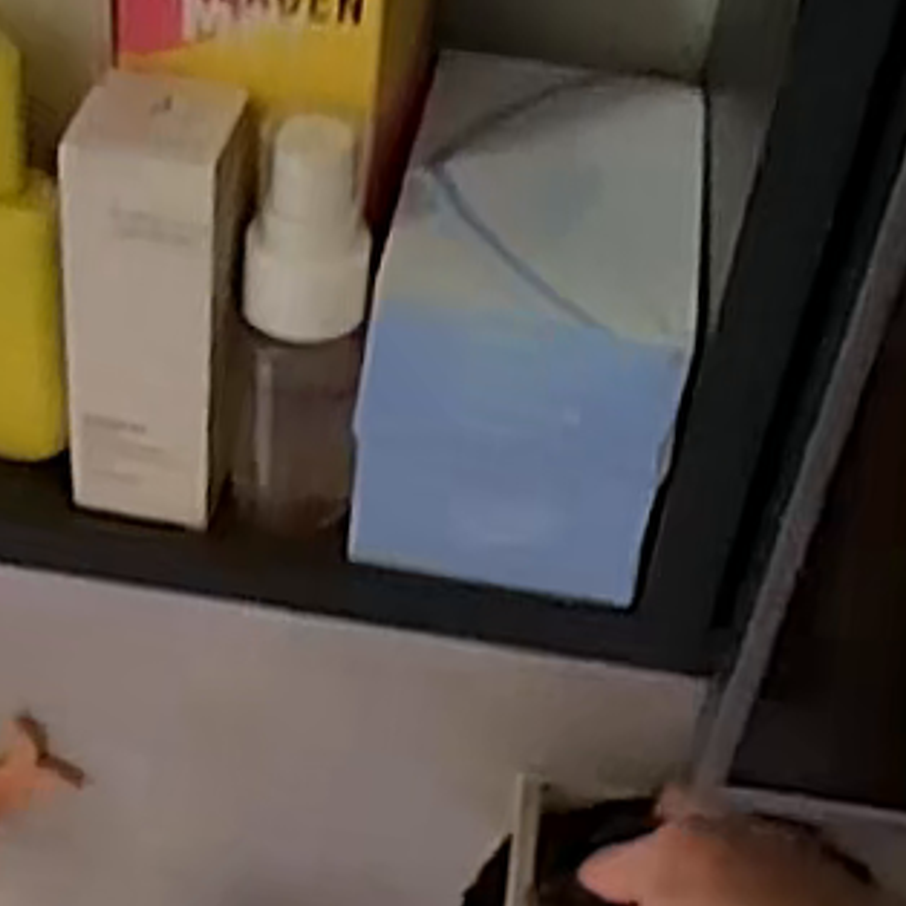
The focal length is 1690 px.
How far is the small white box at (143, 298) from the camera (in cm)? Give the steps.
Opposite edges: (161, 75), (111, 513)
Real size ≈ 8.9 cm
Size in the image = √((161 − 111)² + (513 − 75)²) = 441 px
Distance from the camera = focal length × real size ÷ size in the image = 1690 × 8.9 ÷ 441 = 34.1 cm
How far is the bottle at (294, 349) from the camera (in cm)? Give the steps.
Opposite edges: (321, 112), (280, 534)
Real size ≈ 8.5 cm
Size in the image = √((321 − 280)² + (534 − 112)²) = 424 px
Distance from the camera = focal length × real size ÷ size in the image = 1690 × 8.5 ÷ 424 = 33.9 cm
